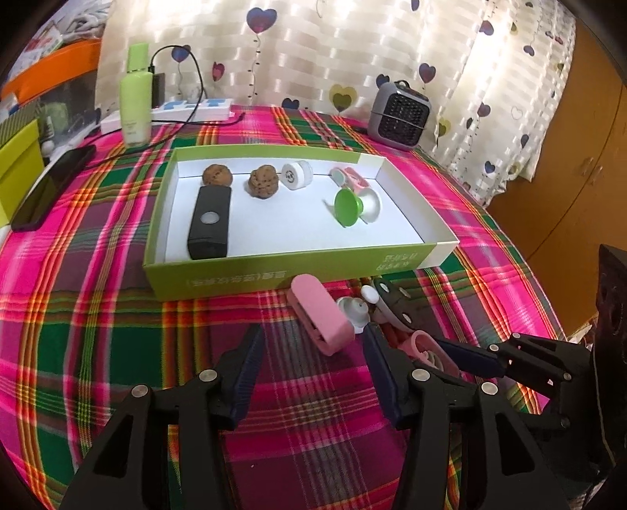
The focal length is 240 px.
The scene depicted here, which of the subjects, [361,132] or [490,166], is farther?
[490,166]

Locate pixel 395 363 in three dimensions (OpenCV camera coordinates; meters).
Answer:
(0.031, 0.036, 0.083)

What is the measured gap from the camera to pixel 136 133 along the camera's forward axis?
221 millimetres

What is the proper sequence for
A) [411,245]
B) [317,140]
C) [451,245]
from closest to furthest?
1. [411,245]
2. [451,245]
3. [317,140]

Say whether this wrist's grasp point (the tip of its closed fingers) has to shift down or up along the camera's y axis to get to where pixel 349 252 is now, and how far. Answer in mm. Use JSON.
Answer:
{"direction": "up", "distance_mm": 43}

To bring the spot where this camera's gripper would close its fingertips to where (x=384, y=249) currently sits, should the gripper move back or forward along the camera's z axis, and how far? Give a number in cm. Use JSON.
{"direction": "forward", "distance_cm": 2.3}

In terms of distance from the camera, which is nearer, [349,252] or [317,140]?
[349,252]

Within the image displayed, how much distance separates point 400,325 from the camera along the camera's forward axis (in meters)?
0.136

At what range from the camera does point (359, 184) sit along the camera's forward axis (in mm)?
246

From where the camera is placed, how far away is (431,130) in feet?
1.794

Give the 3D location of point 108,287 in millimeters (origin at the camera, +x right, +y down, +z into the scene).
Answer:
(-139, 14, 120)

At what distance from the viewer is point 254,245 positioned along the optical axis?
0.174 m

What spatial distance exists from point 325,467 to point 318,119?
52.7 centimetres

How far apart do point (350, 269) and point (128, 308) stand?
0.149m

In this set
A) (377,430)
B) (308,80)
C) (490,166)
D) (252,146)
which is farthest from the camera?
(490,166)

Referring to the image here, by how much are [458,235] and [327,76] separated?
0.468m

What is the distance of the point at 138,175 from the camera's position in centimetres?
19.7

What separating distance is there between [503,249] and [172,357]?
0.420m

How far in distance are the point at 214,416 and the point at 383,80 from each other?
66.1cm

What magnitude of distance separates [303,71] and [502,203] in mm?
926

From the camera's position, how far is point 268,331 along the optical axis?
0.136m

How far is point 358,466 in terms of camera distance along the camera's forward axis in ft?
0.311

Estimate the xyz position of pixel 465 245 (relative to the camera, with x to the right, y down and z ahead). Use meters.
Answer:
(0.188, -0.026, 0.255)

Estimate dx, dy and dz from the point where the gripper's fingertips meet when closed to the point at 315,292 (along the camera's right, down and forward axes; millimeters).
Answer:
(1, -21, 3)

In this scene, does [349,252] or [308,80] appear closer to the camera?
[349,252]

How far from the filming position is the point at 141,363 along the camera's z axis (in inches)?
3.98

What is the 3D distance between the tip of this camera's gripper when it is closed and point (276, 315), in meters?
0.026
